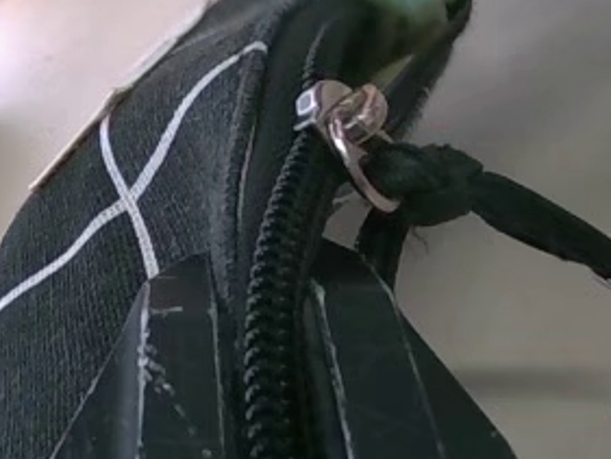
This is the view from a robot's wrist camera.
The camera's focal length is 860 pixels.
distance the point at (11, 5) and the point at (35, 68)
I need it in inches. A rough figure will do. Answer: 3 inches.
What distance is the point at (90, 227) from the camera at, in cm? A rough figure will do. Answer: 12 centimetres.
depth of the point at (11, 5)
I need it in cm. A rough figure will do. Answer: 41 centimetres.
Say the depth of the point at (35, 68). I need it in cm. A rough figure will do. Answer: 35 centimetres.
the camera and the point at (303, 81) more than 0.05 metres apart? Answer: Yes.
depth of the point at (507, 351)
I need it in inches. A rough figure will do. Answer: 6 inches.
